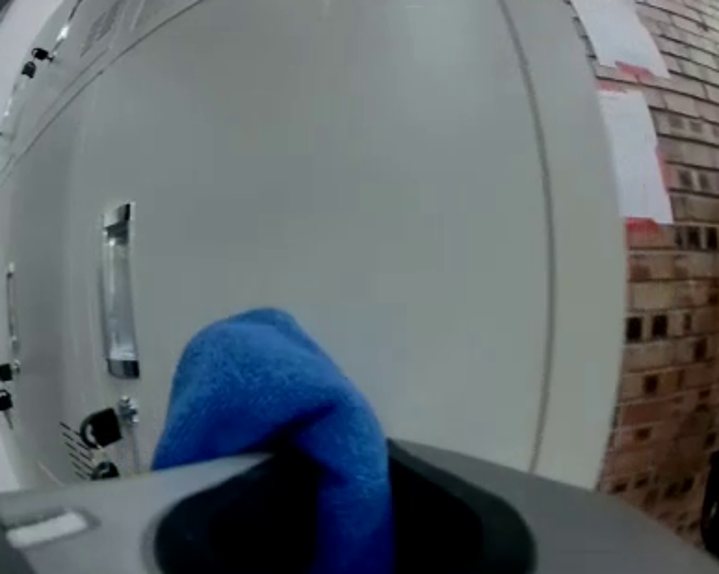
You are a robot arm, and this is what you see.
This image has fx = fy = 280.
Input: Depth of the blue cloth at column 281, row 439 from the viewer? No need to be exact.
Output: The depth of the blue cloth at column 281, row 439 is 3 inches.
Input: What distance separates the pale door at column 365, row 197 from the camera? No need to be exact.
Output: The depth of the pale door at column 365, row 197 is 4 inches.
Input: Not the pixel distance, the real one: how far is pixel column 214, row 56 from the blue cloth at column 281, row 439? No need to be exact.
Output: Pixel column 214, row 56 and the blue cloth at column 281, row 439 sit about 8 inches from each other.
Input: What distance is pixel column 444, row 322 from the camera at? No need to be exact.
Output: Pixel column 444, row 322 appears at a camera distance of 4 inches.
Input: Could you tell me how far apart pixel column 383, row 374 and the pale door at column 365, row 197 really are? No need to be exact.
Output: Between pixel column 383, row 374 and the pale door at column 365, row 197, the distance is 3 inches.
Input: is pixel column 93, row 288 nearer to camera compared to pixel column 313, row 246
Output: no
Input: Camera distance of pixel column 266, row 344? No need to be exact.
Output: From the viewpoint of this photo, pixel column 266, row 344 is 4 inches away.
